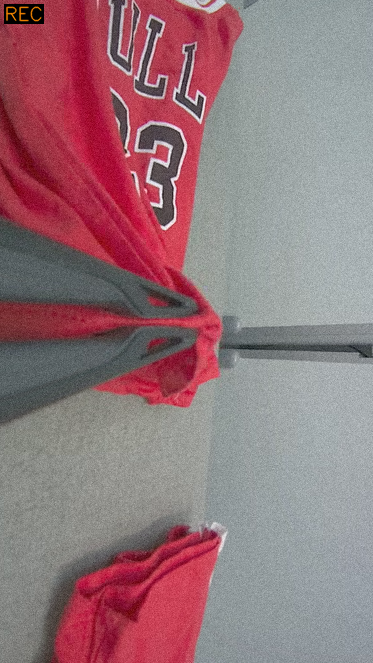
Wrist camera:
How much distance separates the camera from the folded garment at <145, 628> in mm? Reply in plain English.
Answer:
Somewhere near 192mm.
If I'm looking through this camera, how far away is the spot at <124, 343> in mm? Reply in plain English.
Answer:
The depth is 76mm.
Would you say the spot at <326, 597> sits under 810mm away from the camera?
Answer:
Yes
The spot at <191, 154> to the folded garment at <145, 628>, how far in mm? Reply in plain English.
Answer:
roughly 338mm
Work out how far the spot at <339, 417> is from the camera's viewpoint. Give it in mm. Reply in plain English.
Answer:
Estimated at 513mm.
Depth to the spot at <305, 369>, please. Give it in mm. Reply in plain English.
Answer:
Close to 564mm.
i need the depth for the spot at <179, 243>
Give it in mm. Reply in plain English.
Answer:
266mm.
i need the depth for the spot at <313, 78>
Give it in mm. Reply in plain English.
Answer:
About 674mm.
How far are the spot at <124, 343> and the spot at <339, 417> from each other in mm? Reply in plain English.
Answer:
roughly 535mm
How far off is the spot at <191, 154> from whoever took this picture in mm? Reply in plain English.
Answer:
It's about 256mm away.
